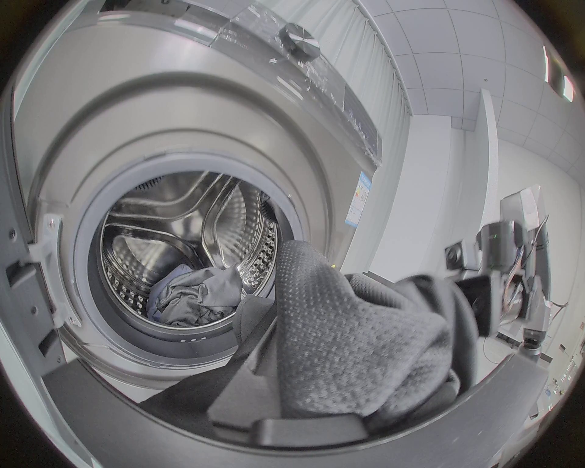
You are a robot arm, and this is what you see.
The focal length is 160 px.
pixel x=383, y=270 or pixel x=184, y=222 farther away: Pixel x=383, y=270.
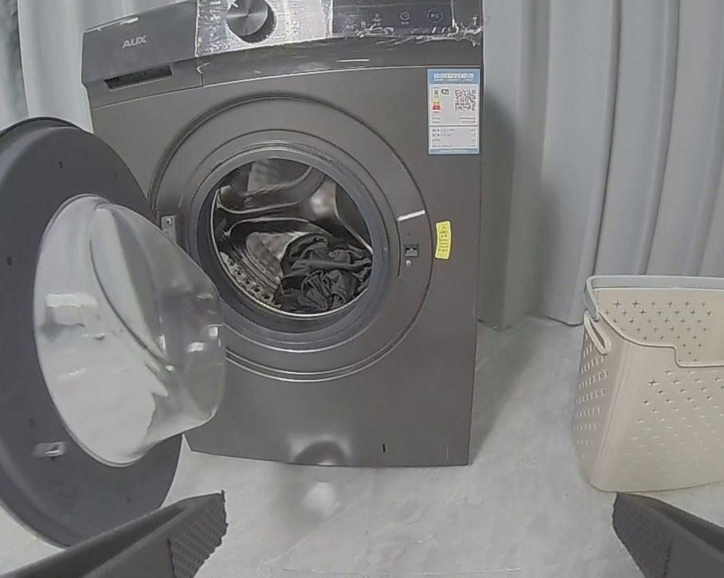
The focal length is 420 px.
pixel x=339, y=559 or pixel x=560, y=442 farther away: Pixel x=560, y=442.
